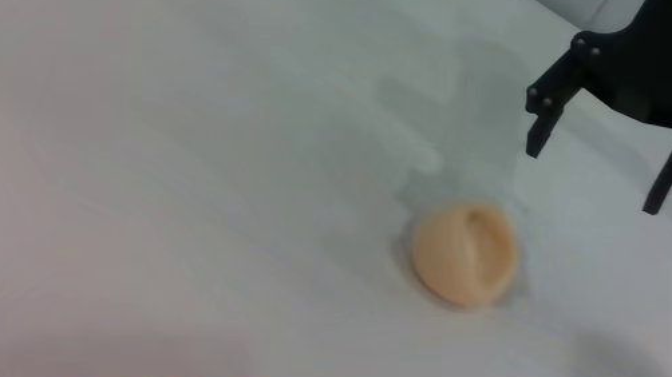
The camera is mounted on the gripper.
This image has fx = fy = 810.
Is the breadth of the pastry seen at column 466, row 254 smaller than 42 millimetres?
No.

